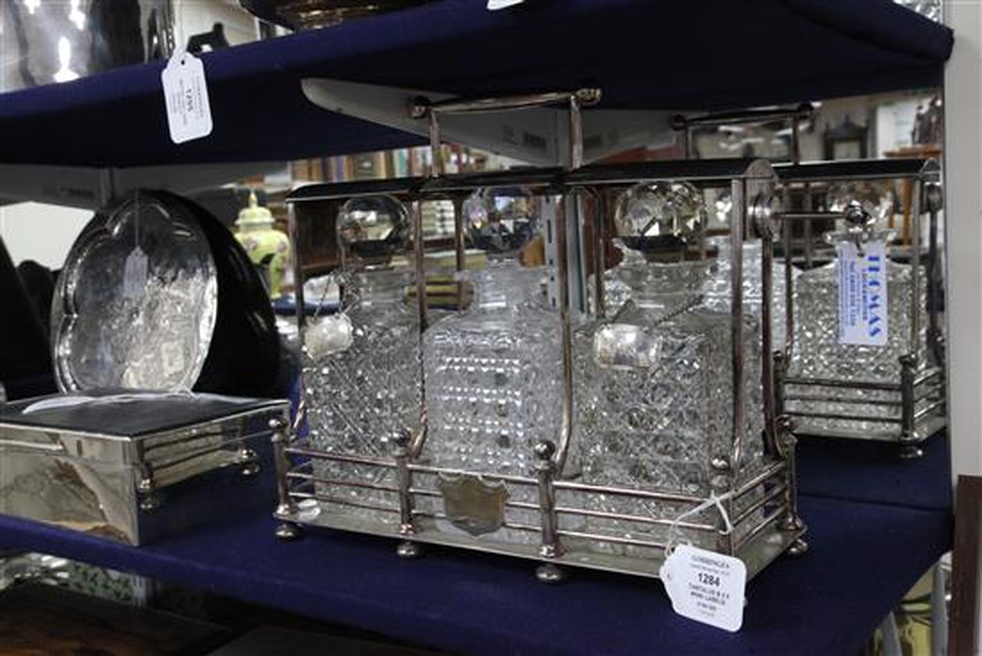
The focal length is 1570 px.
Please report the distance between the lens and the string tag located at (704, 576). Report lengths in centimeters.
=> About 93 cm
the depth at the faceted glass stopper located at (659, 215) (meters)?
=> About 0.98 m
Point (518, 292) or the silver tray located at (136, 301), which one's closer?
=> Point (518, 292)
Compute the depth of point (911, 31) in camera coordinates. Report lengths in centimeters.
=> About 103 cm
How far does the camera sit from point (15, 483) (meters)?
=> About 1.25 m
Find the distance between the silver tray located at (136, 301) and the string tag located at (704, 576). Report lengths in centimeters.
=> About 74 cm
